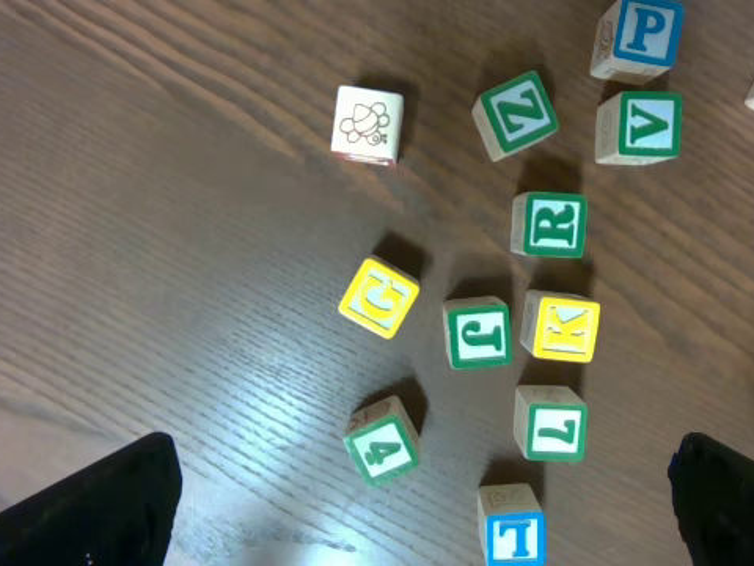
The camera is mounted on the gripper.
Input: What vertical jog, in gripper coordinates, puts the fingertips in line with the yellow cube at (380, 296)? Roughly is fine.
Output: Down by 4 centimeters
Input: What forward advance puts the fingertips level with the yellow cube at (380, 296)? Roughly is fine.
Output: ~15 centimeters
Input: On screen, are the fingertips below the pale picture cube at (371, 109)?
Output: Yes
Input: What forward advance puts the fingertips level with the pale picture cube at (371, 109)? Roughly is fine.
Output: ~18 centimeters
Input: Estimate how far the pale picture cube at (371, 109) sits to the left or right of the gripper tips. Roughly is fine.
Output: Left by 2 centimeters
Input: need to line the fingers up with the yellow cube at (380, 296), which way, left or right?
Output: Left
